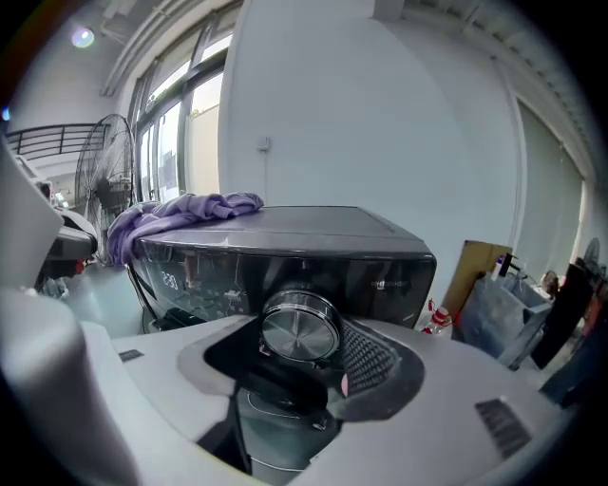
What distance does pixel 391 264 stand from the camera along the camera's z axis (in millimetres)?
98

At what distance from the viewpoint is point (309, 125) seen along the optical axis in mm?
657

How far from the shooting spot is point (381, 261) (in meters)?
0.10

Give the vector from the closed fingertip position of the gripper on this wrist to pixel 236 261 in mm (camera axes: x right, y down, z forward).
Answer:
(-48, -38, 6)

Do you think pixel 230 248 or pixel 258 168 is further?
pixel 258 168

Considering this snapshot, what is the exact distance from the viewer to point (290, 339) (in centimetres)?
10.1

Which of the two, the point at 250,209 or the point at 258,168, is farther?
the point at 258,168

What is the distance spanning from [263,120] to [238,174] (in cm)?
37.6

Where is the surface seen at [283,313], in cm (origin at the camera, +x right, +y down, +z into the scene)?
(-1.4, 5.1, 9.8)

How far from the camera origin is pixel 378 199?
2.315 feet

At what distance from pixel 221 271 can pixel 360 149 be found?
0.83 metres

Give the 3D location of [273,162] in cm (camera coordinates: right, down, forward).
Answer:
(-17.6, -48.2, 77.4)

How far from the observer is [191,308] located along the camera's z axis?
13.4 cm

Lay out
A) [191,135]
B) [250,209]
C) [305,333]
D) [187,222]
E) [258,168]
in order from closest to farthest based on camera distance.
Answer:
1. [305,333]
2. [187,222]
3. [250,209]
4. [258,168]
5. [191,135]

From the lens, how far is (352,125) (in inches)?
23.85

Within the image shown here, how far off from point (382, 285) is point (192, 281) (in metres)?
0.18

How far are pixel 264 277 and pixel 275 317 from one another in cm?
3.2

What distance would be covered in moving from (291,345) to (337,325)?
0.04 metres

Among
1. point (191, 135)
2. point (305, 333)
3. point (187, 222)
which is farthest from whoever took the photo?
point (191, 135)

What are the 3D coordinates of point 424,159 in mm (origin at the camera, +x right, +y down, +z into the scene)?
(648, -451, 565)

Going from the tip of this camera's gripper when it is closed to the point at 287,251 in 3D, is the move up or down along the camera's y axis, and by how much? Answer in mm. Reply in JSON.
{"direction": "up", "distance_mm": 48}

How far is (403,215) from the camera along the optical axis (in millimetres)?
696

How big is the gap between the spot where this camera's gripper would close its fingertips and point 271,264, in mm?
41

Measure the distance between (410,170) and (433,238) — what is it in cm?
42.2

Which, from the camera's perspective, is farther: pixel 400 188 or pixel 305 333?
pixel 400 188

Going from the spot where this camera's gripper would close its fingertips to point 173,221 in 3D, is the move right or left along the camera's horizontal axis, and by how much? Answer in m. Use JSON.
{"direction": "left", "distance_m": 0.247}

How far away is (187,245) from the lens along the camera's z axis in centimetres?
12.0
